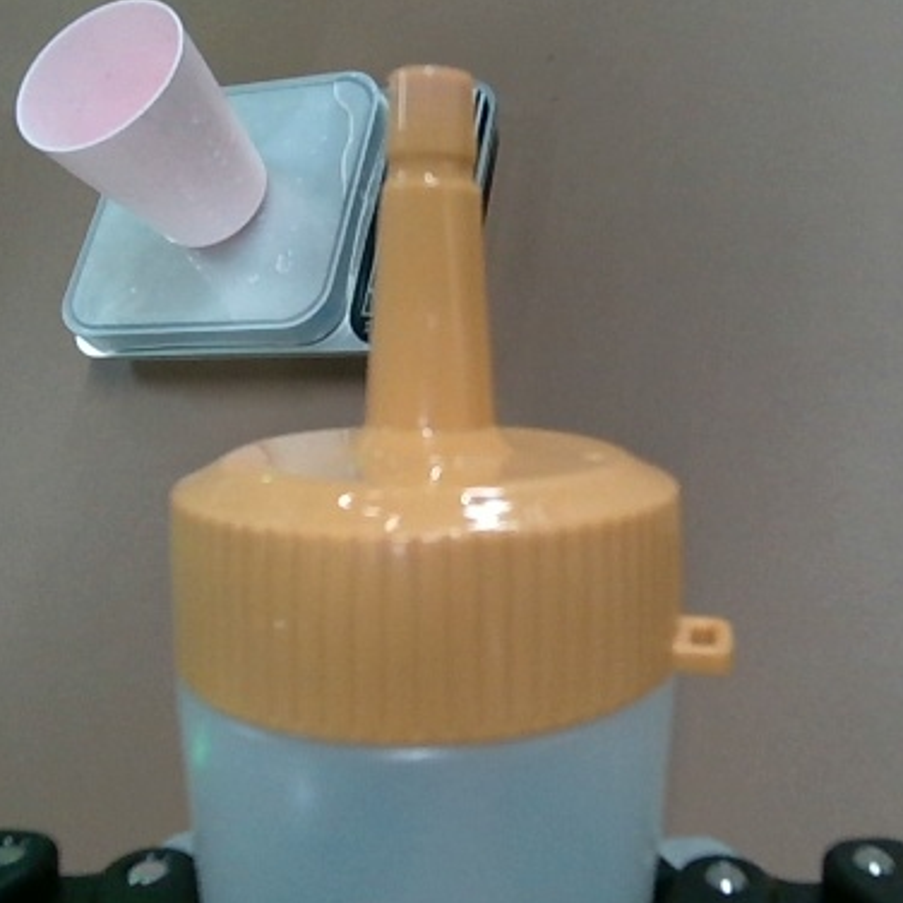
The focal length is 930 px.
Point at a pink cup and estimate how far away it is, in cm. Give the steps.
Location: (169, 171)
Opposite edges: (104, 195), (201, 55)
Apparent span = √((201 - 104)² + (195 - 55)²) = 170 px
True span ≈ 6.9 cm
Depth = focal length × true span / apparent span = 930 × 6.9 / 170 = 37.7 cm
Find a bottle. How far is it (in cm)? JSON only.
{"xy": [435, 640], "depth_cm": 7.2}
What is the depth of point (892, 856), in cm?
10.4
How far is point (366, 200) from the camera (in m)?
0.43
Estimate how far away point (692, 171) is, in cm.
41.5
